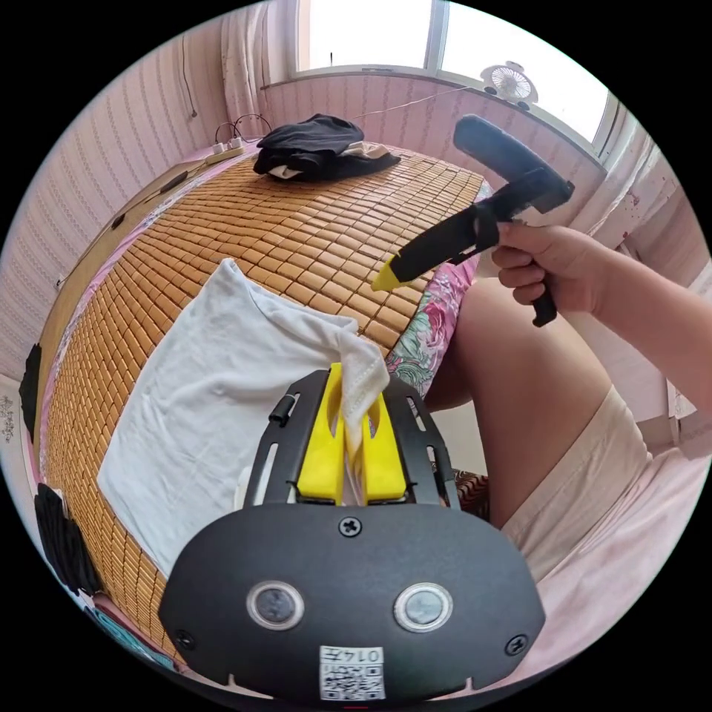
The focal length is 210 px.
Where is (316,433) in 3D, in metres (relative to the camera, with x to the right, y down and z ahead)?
(-0.017, 0.027, 0.079)

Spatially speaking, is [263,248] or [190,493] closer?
[190,493]

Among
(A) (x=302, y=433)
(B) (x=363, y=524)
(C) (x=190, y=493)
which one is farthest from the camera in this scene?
(C) (x=190, y=493)

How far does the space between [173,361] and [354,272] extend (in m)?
0.268

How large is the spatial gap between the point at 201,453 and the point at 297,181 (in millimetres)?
602

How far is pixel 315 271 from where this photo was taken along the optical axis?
280 mm

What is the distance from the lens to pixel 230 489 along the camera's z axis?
0.520 ft

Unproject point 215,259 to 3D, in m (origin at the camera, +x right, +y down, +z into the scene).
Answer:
(-0.226, -0.164, 0.257)

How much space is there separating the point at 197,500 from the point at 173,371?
0.145 metres

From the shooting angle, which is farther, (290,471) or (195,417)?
(195,417)

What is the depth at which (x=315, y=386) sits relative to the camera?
9.8 cm

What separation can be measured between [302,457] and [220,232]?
0.416 meters

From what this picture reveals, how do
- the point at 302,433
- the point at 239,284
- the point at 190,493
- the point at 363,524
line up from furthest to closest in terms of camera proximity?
the point at 239,284, the point at 190,493, the point at 302,433, the point at 363,524

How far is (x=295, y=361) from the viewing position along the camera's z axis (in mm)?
218

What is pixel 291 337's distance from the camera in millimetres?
226

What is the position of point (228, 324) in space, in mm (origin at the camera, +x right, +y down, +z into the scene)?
(-155, -47, 218)

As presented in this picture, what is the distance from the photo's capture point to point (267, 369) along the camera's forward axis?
0.210 m

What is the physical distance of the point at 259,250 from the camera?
278mm

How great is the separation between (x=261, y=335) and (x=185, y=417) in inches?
4.94

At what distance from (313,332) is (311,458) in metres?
0.170

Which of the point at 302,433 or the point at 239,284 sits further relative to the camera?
the point at 239,284

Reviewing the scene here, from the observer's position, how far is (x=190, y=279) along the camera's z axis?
23.6 cm

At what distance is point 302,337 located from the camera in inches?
8.76
